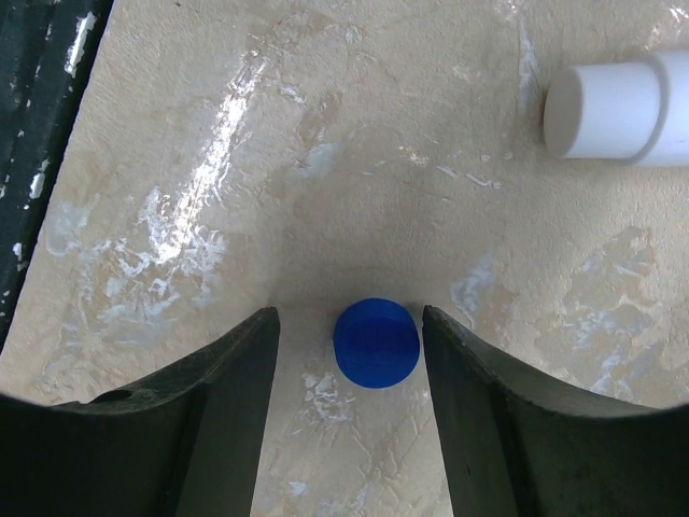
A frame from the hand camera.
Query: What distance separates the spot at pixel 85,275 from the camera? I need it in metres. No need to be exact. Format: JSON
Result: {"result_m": 0.14}
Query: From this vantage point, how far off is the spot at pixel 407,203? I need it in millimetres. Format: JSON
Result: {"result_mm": 141}
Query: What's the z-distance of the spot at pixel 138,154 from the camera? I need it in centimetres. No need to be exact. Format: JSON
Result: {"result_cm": 13}
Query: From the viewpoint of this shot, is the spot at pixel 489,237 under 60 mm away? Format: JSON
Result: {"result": false}
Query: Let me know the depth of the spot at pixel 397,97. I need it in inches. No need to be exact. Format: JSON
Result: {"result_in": 5}
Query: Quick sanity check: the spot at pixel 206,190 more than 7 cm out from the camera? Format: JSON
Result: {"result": true}
